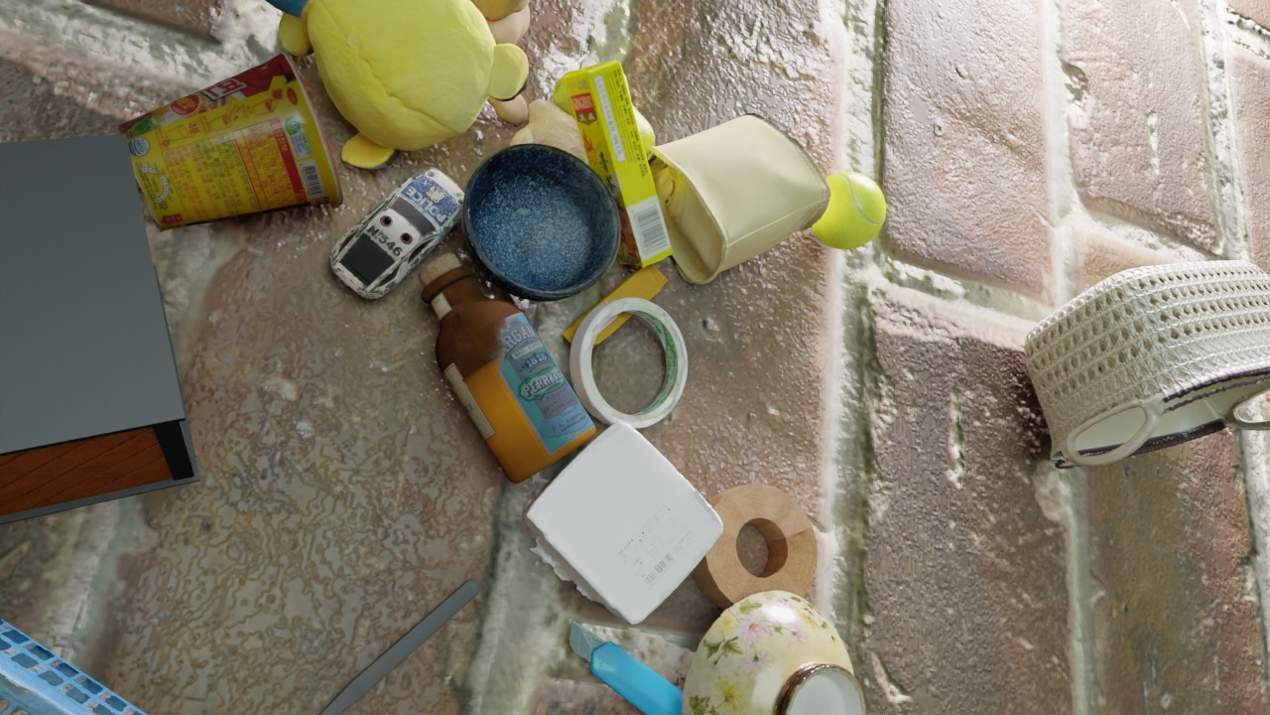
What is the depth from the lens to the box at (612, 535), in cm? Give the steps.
Edge pixels: (561, 469), (678, 586)
Actual size across the view ≈ 11.4 cm
Size in pixels = √((678 - 561)² + (586 - 469)²) = 165 px
Focal length ≈ 910 px
Depth = focal length · actual size / size in pixels = 910 · 11.4 / 165 = 62.9 cm
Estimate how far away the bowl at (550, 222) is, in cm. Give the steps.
Edge pixels: (462, 222), (619, 222)
Actual size across the view ≈ 11.3 cm
Size in pixels = 619 - 462 = 157 px
Depth = focal length · actual size / size in pixels = 910 · 11.3 / 157 = 65.5 cm
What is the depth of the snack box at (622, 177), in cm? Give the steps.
Edge pixels: (580, 68), (659, 261)
Actual size across the view ≈ 15.5 cm
Size in pixels = √((659 - 580)² + (261 - 68)²) = 209 px
Depth = focal length · actual size / size in pixels = 910 · 15.5 / 209 = 67.5 cm
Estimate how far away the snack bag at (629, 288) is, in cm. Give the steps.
Edge pixels: (568, 343), (658, 269)
Actual size across the view ≈ 8.8 cm
Size in pixels = √((658 - 568)² + (343 - 269)²) = 117 px
Depth = focal length · actual size / size in pixels = 910 · 8.8 / 117 = 68.4 cm
